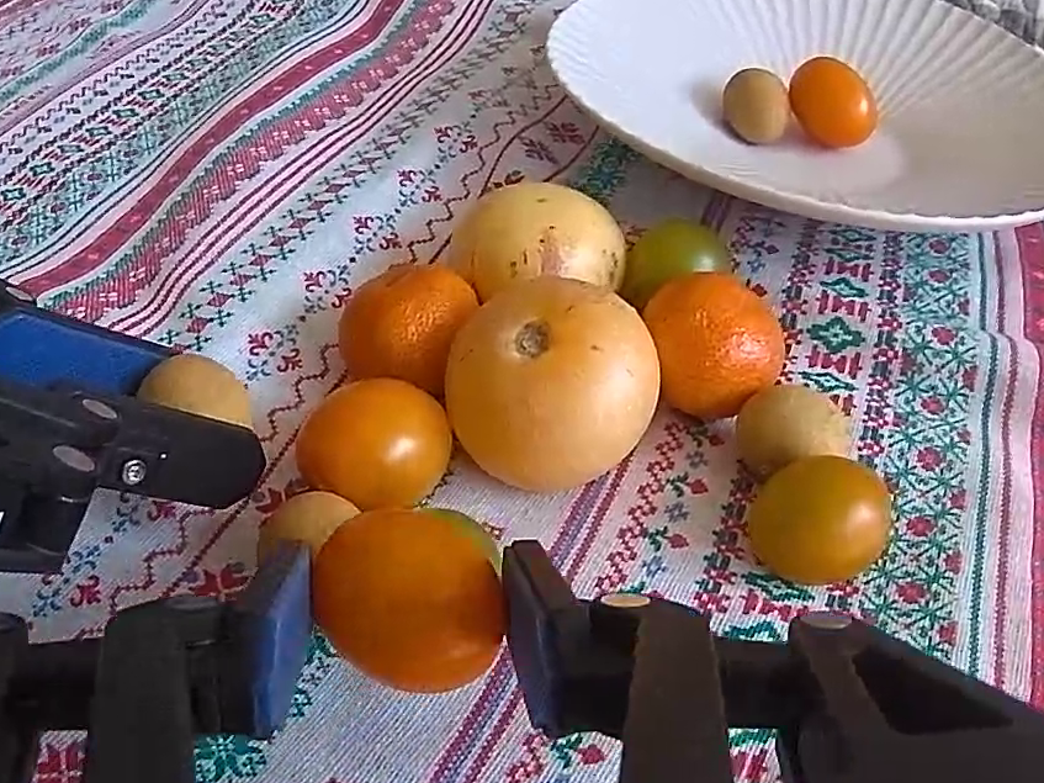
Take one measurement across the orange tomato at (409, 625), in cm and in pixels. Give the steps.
Physical span ≈ 3.0 cm
Edges: (409, 506), (409, 692)
Span in pixels = 692 - 506 = 186 px
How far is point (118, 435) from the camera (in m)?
0.149
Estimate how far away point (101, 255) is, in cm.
30.7
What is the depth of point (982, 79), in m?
0.305
